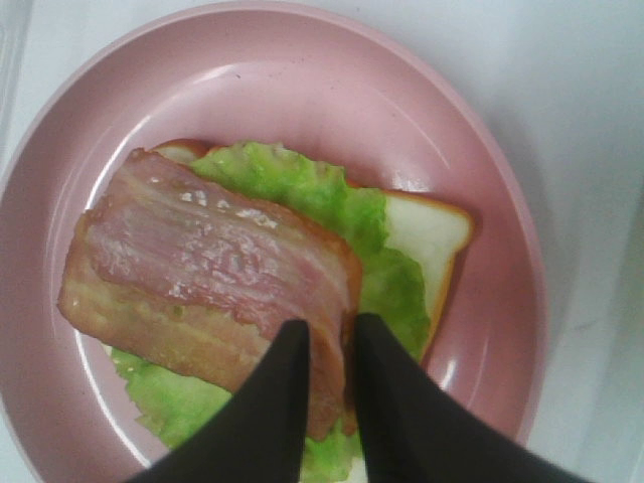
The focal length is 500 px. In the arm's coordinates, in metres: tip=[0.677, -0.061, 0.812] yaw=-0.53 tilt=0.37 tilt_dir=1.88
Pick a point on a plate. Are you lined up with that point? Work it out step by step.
Plate: at (298, 75)
Where the gripper would land: (358, 302)
Gap right in the image ≈ -0.029 m
Gap up in the image ≈ 0.078 m
Image right, in the arm's axes = (cos(yaw), sin(yaw)) = (cos(-0.53), sin(-0.53)) = (0.863, -0.506)
Image up, in the arm's axes = (-sin(yaw), cos(yaw)) = (0.506, 0.863)
Move = gap right × image right + gap up × image up = -0.029 × (0.863, -0.506) + 0.078 × (0.506, 0.863) = (0.014, 0.082) m
New position = tip + move = (0.677, -0.061) + (0.014, 0.082) = (0.691, 0.021) m
Distance to move = √(0.014² + 0.082²) = 0.083 m
Lined up (within 0.02 m)? 0.083 ≥ 0.02, so no
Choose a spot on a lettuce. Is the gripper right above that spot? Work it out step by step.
Lettuce: at (175, 403)
Where the gripper would land: (358, 302)
Gap right in the image ≈ -0.067 m
Gap up in the image ≈ -0.043 m
Image right, in the arm's axes = (cos(yaw), sin(yaw)) = (cos(-0.53), sin(-0.53)) = (0.863, -0.506)
Image up, in the arm's axes = (-sin(yaw), cos(yaw)) = (0.506, 0.863)
Move = gap right × image right + gap up × image up = -0.067 × (0.863, -0.506) + (-0.043) × (0.506, 0.863) = (-0.080, -0.003) m
New position = tip + move = (0.677, -0.061) + (-0.080, -0.003) = (0.597, -0.064) m
Distance to move = √((-0.080)² + (-0.003)²) = 0.080 m
Lined up (within 0.02 m)? 0.080 ≥ 0.02, so no
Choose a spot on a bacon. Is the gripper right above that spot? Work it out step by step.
Bacon: at (188, 271)
Where the gripper would land: (358, 302)
Gap right in the image ≈ -0.059 m
Gap up in the image ≈ 0.007 m
Image right, in the arm's axes = (cos(yaw), sin(yaw)) = (cos(-0.53), sin(-0.53)) = (0.863, -0.506)
Image up, in the arm's axes = (-sin(yaw), cos(yaw)) = (0.506, 0.863)
Move = gap right × image right + gap up × image up = -0.059 × (0.863, -0.506) + 0.007 × (0.506, 0.863) = (-0.047, 0.036) m
New position = tip + move = (0.677, -0.061) + (-0.047, 0.036) = (0.630, -0.025) m
Distance to move = √((-0.047)² + 0.036²) = 0.059 m
Lined up (within 0.02 m)? 0.059 ≥ 0.02, so no
